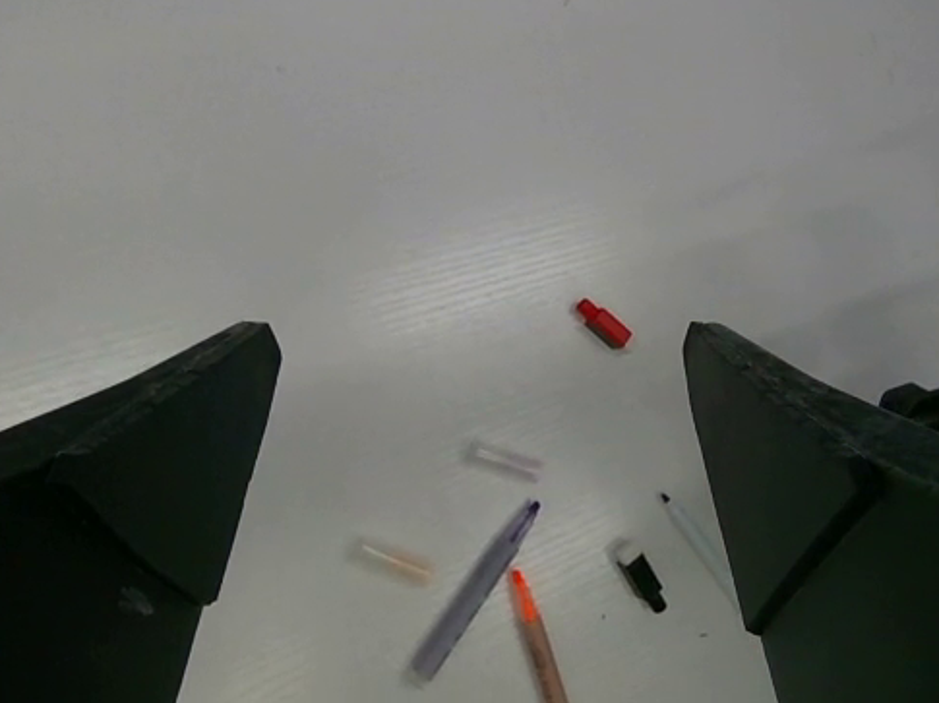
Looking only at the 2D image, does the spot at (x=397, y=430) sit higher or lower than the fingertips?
lower
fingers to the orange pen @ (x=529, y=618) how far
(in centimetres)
29.7cm
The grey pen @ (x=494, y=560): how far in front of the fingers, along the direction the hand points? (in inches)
1.6in
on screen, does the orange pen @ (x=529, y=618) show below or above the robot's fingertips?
below
